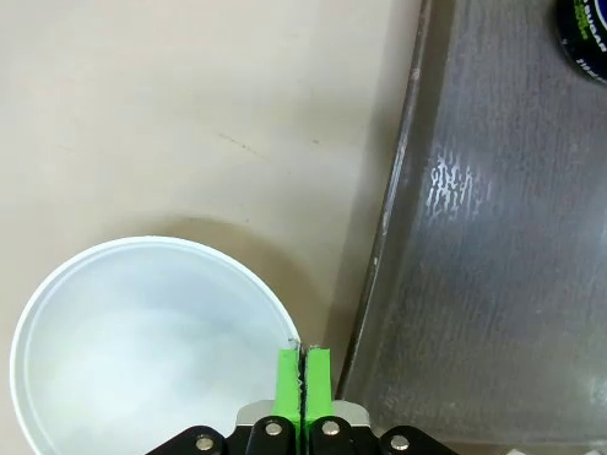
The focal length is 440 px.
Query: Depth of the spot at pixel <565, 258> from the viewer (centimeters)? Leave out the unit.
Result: 18.1
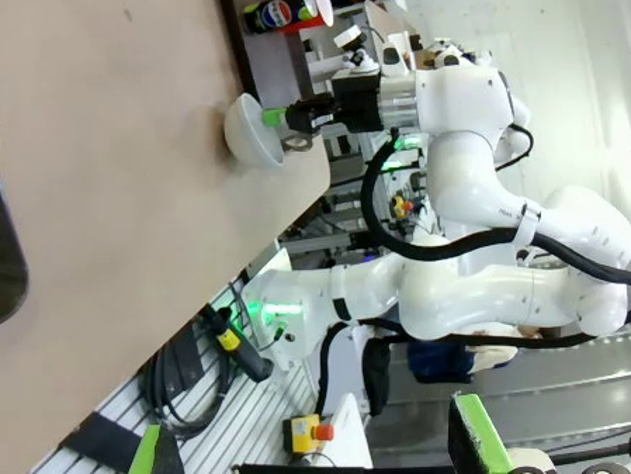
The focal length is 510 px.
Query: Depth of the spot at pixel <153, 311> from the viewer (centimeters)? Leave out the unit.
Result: 50.8
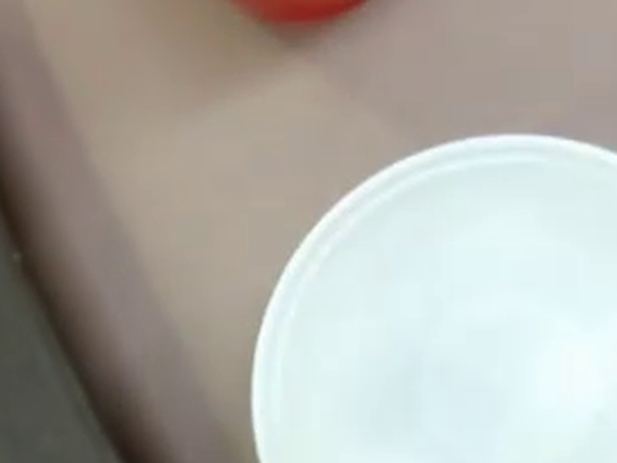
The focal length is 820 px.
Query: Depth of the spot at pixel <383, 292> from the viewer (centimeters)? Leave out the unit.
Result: 17.1
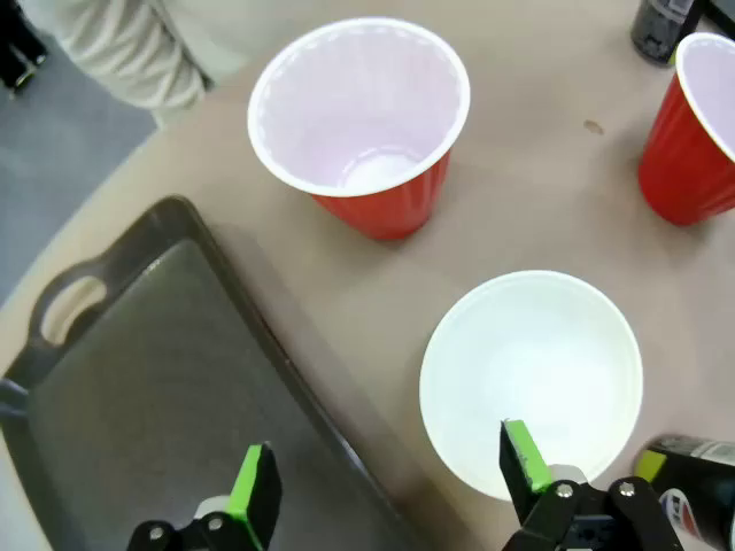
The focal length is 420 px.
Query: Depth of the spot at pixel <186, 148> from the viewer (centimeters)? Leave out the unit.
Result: 30.7
